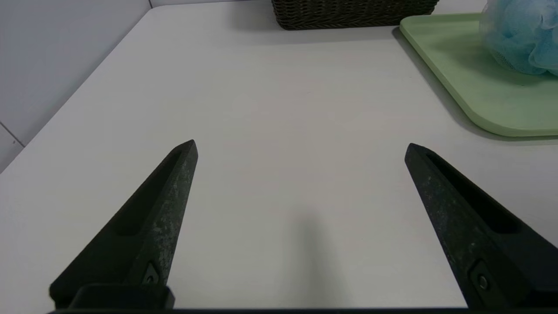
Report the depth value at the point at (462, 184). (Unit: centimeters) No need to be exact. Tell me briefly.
The point at (462, 184) sits 9 cm from the camera.

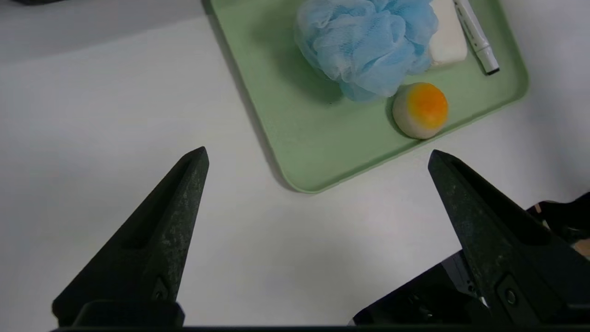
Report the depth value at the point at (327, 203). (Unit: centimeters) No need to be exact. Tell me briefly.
The point at (327, 203) sits 33 cm from the camera.

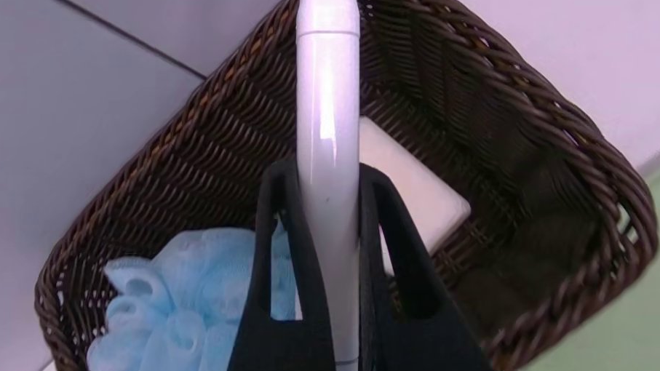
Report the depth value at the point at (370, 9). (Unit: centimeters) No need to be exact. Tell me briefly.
The point at (370, 9) sits 25 cm from the camera.

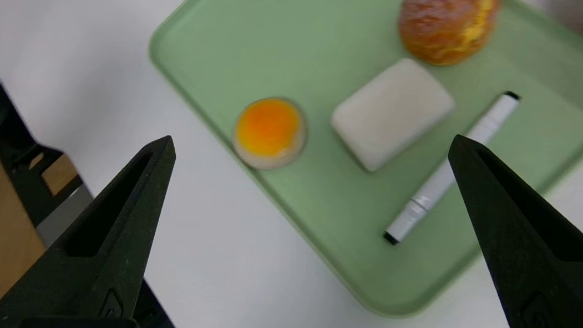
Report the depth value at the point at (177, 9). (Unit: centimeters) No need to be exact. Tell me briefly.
The point at (177, 9) sits 40 cm from the camera.

